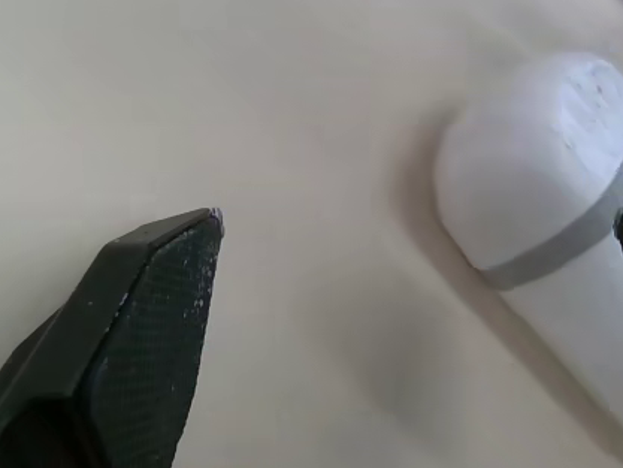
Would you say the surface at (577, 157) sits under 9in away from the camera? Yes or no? yes
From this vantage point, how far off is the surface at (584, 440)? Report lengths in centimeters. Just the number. 12.8
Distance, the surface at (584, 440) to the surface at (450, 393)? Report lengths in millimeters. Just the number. 36
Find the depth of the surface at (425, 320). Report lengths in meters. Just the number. 0.126
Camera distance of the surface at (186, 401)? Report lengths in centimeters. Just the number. 8.4
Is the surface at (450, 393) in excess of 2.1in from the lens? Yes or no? yes
